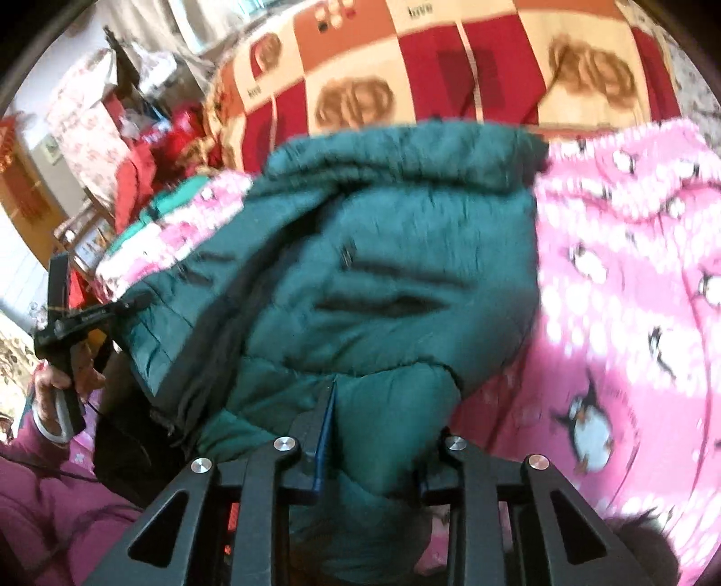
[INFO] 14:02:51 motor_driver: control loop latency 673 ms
How far is the spot at pixel (420,304) from me, looking through this camera in mm? Answer: 178
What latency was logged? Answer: 673 ms
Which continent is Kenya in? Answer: Kenya is in Africa.
Work out how far the jacket near (383,271) is from the camera's viewpoint. Answer in mm. Answer: 207
Let me check the distance from the jacket near (383,271) to the spot at pixel (420,304). Answer in mm. Answer: 45
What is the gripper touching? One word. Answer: Jacket
For this image, determine the depth of the spot at pixel (597,315). Answer in mm. Answer: 151
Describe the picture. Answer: A padded garment is spread over patterned bedding while black gripper jaws reach in from the bottom and a person's hand holds a black device at the left.
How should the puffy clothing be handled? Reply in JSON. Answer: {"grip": "gentle but secure pinch on a fabric fold", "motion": "slow and smooth", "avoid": "snagging the zipper or tearing the fabric"}
